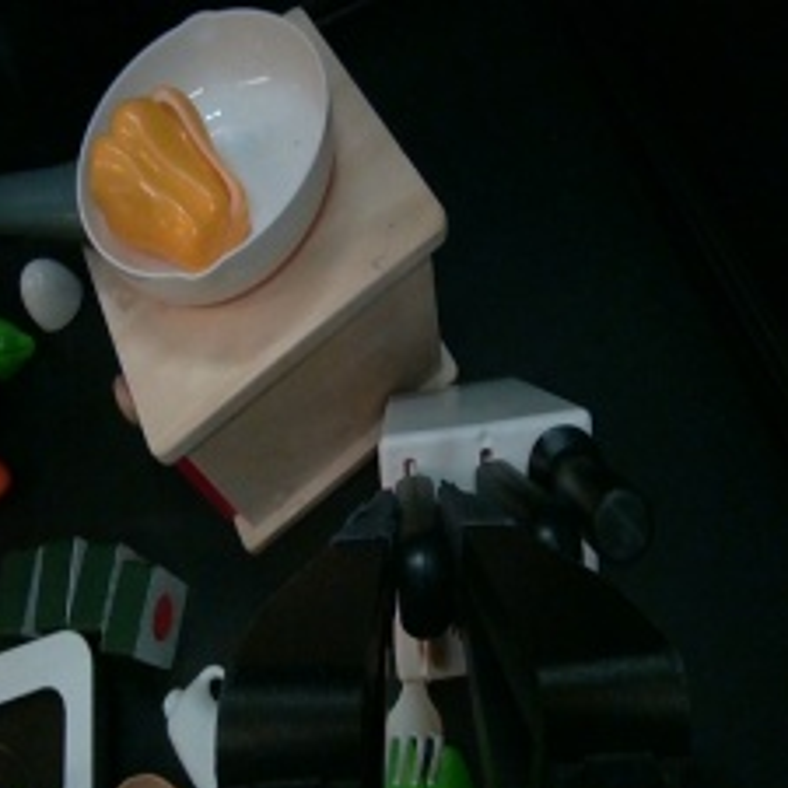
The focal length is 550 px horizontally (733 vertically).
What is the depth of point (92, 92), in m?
0.435
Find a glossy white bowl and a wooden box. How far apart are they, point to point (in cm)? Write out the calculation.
Glossy white bowl: pixel (271, 124), depth ≈ 24.0 cm
Wooden box: pixel (292, 334), depth ≈ 22.1 cm
Difference across the image ≈ 7.3 cm
Depth difference = 24.0 − 22.1 = 1.9 cm
Total distance = √(difference across the image² + depth difference²) = √(7.3² + 1.9²) = 7.5 cm
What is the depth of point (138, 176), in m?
0.211
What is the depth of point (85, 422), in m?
0.362
